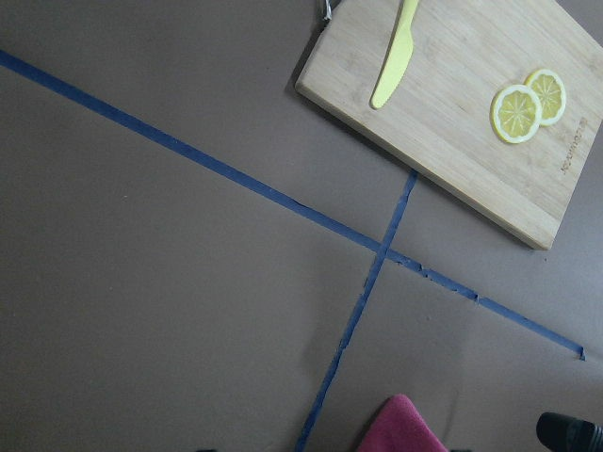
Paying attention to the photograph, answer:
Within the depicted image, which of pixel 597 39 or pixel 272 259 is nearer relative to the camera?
pixel 272 259

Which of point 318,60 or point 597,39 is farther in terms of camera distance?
point 597,39

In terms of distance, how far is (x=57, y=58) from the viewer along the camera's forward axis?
0.321 metres

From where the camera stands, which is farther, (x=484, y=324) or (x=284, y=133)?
(x=484, y=324)

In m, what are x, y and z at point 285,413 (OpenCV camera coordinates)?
(-0.015, 0.169, 0.399)

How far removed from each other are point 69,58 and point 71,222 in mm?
122

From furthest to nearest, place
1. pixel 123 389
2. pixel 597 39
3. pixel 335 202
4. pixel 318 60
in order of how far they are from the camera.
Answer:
pixel 597 39 → pixel 335 202 → pixel 318 60 → pixel 123 389

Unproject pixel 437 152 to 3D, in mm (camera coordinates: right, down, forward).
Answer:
(131, -74, 424)

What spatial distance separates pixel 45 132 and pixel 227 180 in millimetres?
138

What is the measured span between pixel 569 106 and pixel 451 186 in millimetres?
179

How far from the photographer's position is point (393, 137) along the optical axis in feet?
1.332

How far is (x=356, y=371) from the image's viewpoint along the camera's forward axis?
422mm

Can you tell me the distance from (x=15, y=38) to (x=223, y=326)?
0.267 meters

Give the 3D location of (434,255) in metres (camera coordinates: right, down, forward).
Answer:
(0.135, 0.028, 0.446)

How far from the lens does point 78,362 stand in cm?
33.7

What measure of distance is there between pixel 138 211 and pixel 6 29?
156mm

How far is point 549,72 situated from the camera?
1.524 ft

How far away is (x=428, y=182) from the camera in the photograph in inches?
17.29

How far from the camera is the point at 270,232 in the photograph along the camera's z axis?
385 millimetres

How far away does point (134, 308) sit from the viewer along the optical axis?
0.349 meters

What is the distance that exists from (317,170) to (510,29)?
0.834 feet

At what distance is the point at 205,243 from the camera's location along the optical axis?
1.200 feet

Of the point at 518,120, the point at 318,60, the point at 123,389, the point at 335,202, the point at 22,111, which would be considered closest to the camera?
the point at 22,111
